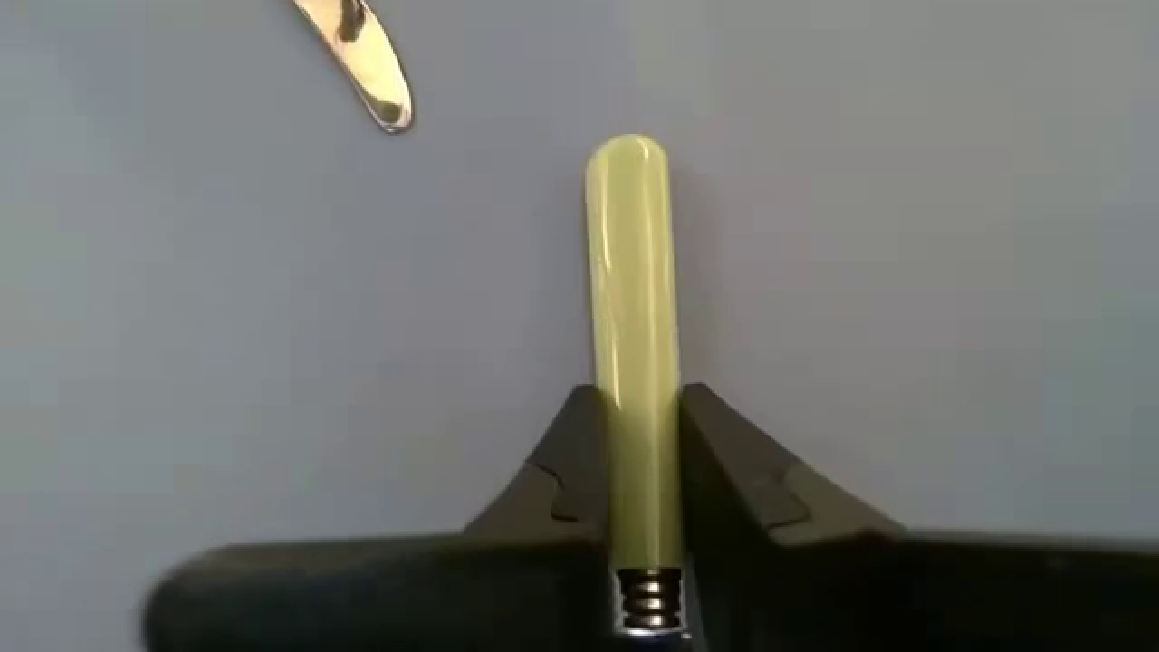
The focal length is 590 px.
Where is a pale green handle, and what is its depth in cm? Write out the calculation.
Pixel: (631, 310)
Endpoints: (596, 387), (679, 383)
Apparent size = sqrt((679 - 596)**2 + (387 - 383)**2) = 83 px
Real size ~ 1.4 cm
Distance from the camera = focal length * real size / apparent size = 590 * 1.4 / 83 = 10.0 cm
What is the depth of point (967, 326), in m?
0.104
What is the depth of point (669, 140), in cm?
12.7
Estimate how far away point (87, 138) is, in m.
0.133
